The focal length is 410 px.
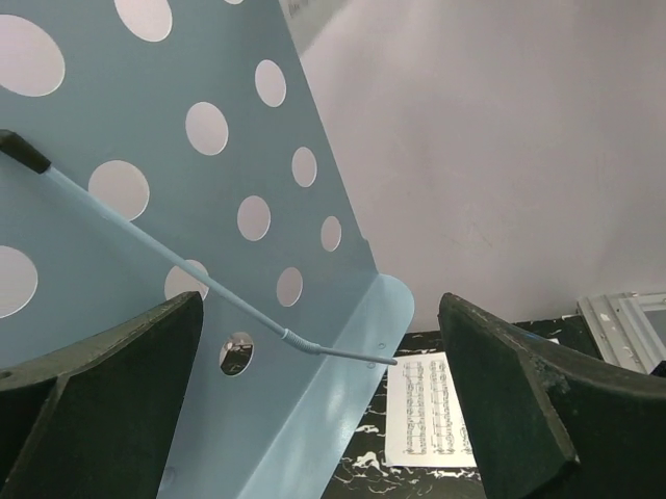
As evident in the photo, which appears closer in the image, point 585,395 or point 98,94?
point 585,395

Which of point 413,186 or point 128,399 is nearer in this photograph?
point 128,399

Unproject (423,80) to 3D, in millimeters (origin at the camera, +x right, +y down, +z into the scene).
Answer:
(130, -230, 541)

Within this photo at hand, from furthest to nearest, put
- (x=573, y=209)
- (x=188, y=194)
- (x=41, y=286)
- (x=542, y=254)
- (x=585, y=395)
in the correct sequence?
(x=542, y=254)
(x=573, y=209)
(x=188, y=194)
(x=41, y=286)
(x=585, y=395)

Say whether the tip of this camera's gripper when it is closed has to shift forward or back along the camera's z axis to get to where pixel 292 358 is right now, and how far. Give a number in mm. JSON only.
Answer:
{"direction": "forward", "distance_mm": 56}

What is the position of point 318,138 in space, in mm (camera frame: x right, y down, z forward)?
(-3, -60, 214)

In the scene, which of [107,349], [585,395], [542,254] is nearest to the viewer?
[585,395]

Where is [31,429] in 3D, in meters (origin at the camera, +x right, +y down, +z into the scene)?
(-0.046, 0.028, 0.063)

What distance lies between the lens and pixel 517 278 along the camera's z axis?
72.7 cm

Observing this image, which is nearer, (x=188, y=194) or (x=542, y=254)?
(x=188, y=194)

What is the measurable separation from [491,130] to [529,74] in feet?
0.269

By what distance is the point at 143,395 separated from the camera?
0.333ft

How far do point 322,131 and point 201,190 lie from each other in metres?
0.085

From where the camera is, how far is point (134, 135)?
5.25 inches

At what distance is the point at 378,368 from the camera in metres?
0.222

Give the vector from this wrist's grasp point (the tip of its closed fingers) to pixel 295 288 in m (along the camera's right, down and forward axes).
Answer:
(-0.013, 0.000, 0.056)

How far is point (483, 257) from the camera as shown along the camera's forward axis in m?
0.709

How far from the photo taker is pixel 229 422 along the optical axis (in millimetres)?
172

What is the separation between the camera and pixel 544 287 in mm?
736

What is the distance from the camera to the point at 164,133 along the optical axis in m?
0.141

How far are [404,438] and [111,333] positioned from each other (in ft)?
2.102

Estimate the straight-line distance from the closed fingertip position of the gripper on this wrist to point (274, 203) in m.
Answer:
0.062

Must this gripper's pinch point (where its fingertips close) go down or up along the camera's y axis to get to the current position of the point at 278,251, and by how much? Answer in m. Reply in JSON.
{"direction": "up", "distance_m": 0.019}

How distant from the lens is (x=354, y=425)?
0.665 feet

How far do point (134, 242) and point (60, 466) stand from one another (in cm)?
7.9

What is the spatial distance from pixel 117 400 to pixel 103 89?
0.092 m

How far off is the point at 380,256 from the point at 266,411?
0.570m
